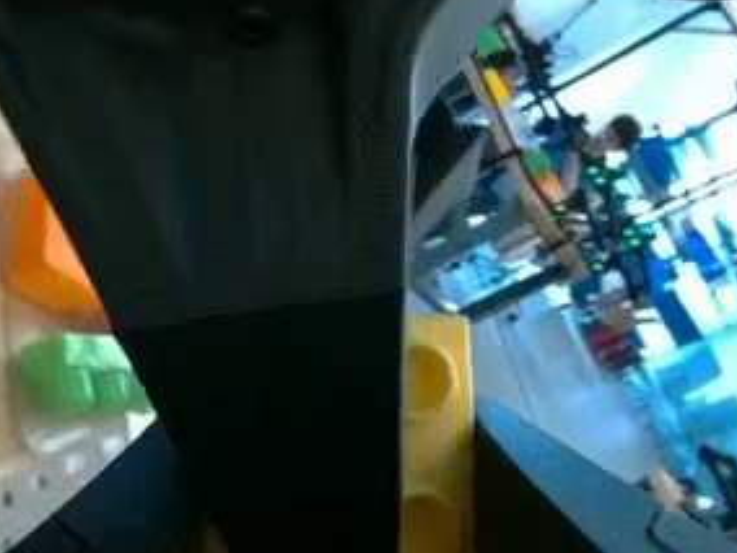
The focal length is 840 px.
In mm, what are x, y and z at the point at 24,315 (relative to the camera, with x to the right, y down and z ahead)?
(-197, 22, 467)

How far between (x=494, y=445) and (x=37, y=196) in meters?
0.462

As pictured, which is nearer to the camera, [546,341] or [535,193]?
[535,193]

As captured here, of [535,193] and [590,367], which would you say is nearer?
[535,193]

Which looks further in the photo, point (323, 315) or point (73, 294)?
point (73, 294)

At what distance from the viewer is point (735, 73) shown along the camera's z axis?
471.0 cm

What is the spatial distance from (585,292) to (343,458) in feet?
15.948

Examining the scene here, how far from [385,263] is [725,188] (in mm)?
5066

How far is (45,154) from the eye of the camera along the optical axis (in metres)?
0.079

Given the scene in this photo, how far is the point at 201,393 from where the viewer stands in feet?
0.264

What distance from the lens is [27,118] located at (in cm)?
7.8

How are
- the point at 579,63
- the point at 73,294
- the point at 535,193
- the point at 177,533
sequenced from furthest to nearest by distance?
the point at 579,63
the point at 535,193
the point at 73,294
the point at 177,533

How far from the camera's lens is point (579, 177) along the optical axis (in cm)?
449.5

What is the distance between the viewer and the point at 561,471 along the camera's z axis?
86 millimetres

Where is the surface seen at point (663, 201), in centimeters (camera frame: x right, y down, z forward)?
(156.3, -39.9, 477.1)

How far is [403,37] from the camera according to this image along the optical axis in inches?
3.09

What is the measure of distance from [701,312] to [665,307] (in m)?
0.175

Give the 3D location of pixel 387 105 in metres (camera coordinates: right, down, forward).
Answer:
(0.002, -0.016, 0.079)

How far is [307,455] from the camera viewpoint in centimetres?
8.2

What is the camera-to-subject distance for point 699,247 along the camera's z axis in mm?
4715

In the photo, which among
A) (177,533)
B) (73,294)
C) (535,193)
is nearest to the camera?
(177,533)

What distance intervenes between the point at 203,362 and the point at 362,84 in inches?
1.18

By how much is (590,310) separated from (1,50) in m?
4.871
